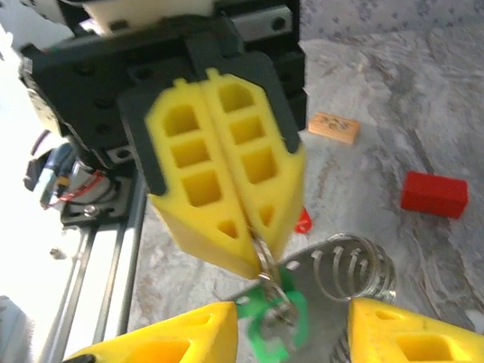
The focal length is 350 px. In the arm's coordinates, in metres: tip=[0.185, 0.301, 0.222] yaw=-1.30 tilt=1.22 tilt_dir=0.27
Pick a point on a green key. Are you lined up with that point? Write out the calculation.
Green key: at (270, 326)
Where the gripper would land, going straight down: (293, 350)
Gap right in the picture ≈ -0.007 m
Gap up in the picture ≈ 0.006 m
Picture right, in the arm's axes = (cos(yaw), sin(yaw)) = (cos(-1.30), sin(-1.30)) = (0.267, -0.964)
Picture up, in the arm's axes = (-sin(yaw), cos(yaw)) = (0.964, 0.267)
Move = gap right × picture right + gap up × picture up = -0.007 × (0.267, -0.964) + 0.006 × (0.964, 0.267) = (0.004, 0.008) m
Goal = tip + move = (0.185, 0.301) + (0.004, 0.008) = (0.189, 0.309) m
Length of the move = √(0.004² + 0.008²) = 0.009 m
Lined up (within 0.02 m)? 0.009 < 0.02, so yes
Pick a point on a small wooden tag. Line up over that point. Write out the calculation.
Small wooden tag: at (333, 127)
Where the gripper would land, going straight down: (293, 350)
Gap right in the picture ≈ 0.057 m
Gap up in the picture ≈ 0.325 m
Picture right, in the arm's axes = (cos(yaw), sin(yaw)) = (cos(-1.30), sin(-1.30)) = (0.267, -0.964)
Picture up, in the arm's axes = (-sin(yaw), cos(yaw)) = (0.964, 0.267)
Move = gap right × picture right + gap up × picture up = 0.057 × (0.267, -0.964) + 0.325 × (0.964, 0.267) = (0.329, 0.032) m
Goal = tip + move = (0.185, 0.301) + (0.329, 0.032) = (0.514, 0.333) m
Length of the move = √(0.329² + 0.032²) = 0.331 m
Lined up to begin with (within 0.02 m)? 0.331 ≥ 0.02, so no
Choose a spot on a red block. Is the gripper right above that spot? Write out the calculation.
Red block: at (434, 192)
Where the gripper would land, going straight down: (293, 350)
Gap right in the picture ≈ 0.144 m
Gap up in the picture ≈ 0.198 m
Picture right, in the arm's axes = (cos(yaw), sin(yaw)) = (cos(-1.30), sin(-1.30)) = (0.267, -0.964)
Picture up, in the arm's axes = (-sin(yaw), cos(yaw)) = (0.964, 0.267)
Move = gap right × picture right + gap up × picture up = 0.144 × (0.267, -0.964) + 0.198 × (0.964, 0.267) = (0.229, -0.086) m
Goal = tip + move = (0.185, 0.301) + (0.229, -0.086) = (0.414, 0.215) m
Length of the move = √(0.229² + (-0.086)²) = 0.245 m
Lined up (within 0.02 m)? 0.245 ≥ 0.02, so no
